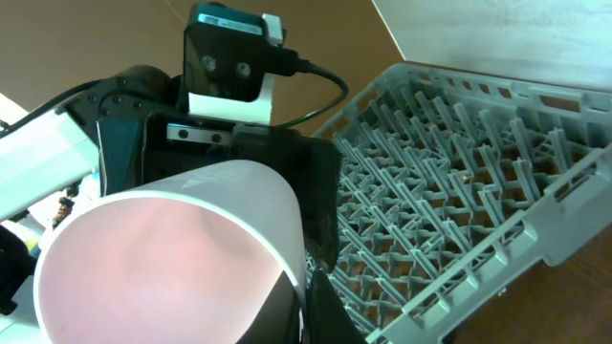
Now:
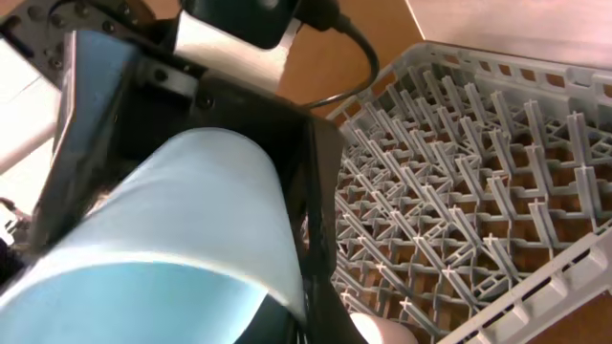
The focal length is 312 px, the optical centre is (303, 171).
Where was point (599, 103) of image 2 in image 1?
[538, 111]
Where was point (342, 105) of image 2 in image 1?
[330, 120]
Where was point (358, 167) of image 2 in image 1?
[345, 174]
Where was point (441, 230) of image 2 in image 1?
[415, 224]
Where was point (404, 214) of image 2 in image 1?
[384, 212]
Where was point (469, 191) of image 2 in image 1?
[439, 189]
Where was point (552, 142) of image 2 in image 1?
[506, 145]
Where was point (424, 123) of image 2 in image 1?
[403, 134]
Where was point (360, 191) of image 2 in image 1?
[347, 195]
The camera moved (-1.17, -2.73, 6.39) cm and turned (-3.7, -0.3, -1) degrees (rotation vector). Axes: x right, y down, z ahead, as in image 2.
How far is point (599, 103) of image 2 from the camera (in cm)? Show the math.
Match in image 1: (538, 111)
Lens distortion: small
Without the rotation = (538, 111) rotated by (3.7, 0.3, 1) degrees = (545, 94)
Disparity in x = 545 − 599 = -54 px
Pixels from centre = 545 − 303 = 242 px
Depth = (focal length × move right − pixels from centre × move ahead) ÷ disparity = (312 × (-1.17) − 242 × 6.39) ÷ (-54) = (-365.04 − 1546.38) ÷ (-54) = -1911.42 ÷ (-54) = 35.4 cm
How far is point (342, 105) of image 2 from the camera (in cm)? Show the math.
Match in image 1: (330, 120)
Lens distortion: small
Without the rotation = (330, 120) rotated by (3.7, 0.3, 1) degrees = (333, 100)
Disparity in x = 333 − 342 = -9 px, too small to triangulate
Depth by eye ≈ 66.4 cm
